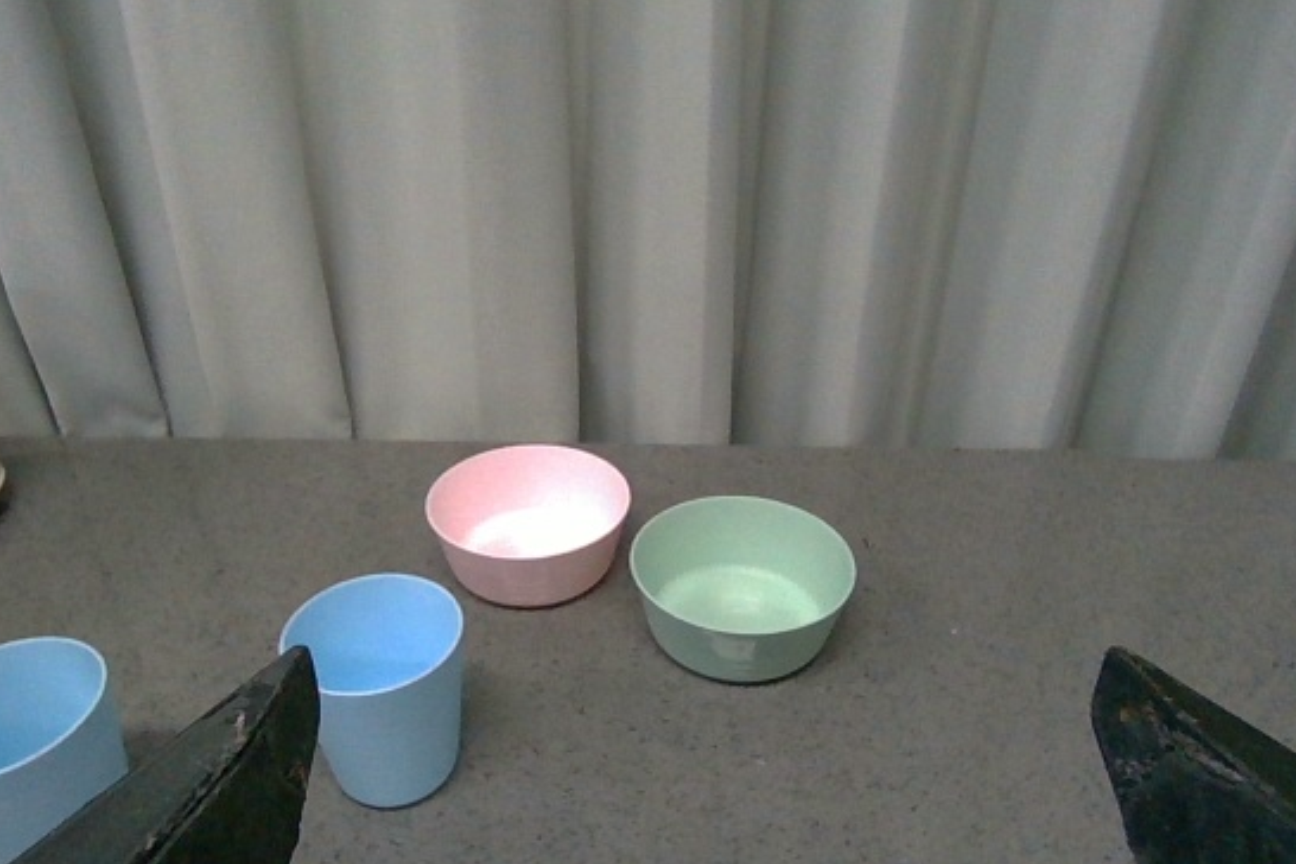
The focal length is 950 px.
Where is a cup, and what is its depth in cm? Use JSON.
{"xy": [383, 632], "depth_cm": 44.5}
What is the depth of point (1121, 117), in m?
0.576
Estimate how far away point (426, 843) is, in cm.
40.6
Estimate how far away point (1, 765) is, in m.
0.386
